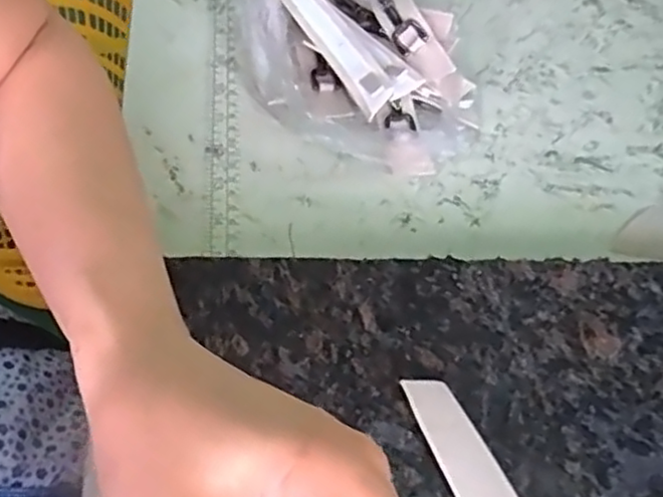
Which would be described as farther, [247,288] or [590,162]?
[590,162]

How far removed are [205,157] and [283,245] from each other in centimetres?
7.7

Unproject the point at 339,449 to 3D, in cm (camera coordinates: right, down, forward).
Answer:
(0.1, 5.3, 18.5)

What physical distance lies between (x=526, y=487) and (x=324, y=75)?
26.8 cm

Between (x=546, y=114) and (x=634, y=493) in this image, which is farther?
(x=546, y=114)

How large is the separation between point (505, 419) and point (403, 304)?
7.0 cm

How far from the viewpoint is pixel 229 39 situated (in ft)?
1.506

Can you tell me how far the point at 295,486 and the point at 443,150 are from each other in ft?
0.900

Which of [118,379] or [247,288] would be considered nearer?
[118,379]

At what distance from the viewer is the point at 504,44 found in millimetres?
497

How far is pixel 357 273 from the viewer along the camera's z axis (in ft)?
1.178

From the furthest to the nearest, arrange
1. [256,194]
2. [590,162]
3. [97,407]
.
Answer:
[590,162] → [256,194] → [97,407]

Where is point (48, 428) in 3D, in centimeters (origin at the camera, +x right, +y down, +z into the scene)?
(-16.8, 10.6, 38.7)

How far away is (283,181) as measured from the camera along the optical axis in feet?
1.356

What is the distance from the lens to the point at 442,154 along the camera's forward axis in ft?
1.364

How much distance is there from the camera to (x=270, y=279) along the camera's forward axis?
1.144ft

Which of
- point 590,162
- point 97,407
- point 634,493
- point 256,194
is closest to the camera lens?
point 97,407

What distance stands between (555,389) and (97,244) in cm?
22.5

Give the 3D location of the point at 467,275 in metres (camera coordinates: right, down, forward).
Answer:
(0.068, 0.014, 0.369)

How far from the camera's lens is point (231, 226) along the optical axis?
0.388 meters

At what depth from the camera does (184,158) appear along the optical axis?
0.408m

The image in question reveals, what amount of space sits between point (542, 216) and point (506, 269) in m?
0.065

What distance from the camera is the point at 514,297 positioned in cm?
36.5
